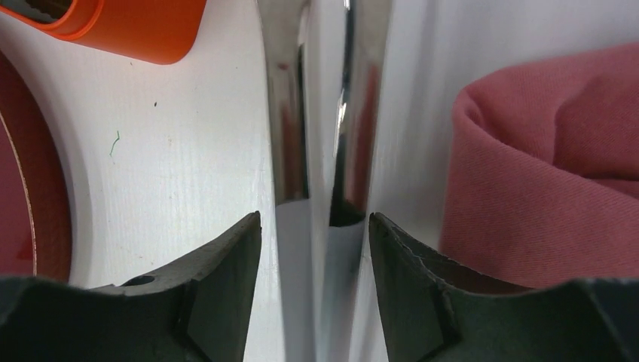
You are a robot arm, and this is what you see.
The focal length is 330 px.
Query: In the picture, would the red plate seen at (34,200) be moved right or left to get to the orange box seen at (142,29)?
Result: right
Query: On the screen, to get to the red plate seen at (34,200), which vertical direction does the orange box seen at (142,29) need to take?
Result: down
